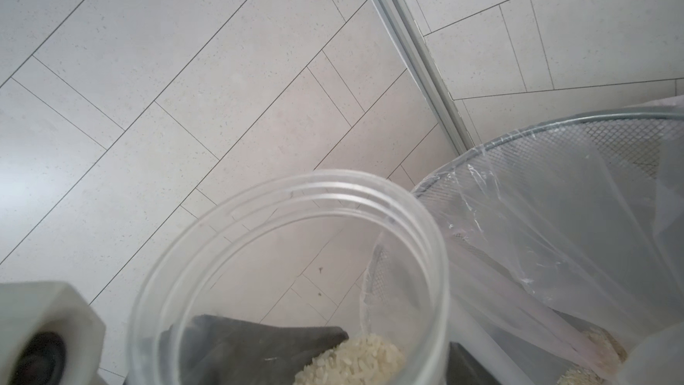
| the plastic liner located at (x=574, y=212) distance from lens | 23.3cm |
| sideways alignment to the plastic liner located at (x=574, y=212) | right: 21.4cm |
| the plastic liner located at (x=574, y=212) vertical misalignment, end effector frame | down: 2.1cm |
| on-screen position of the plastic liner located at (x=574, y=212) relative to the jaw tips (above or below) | above |
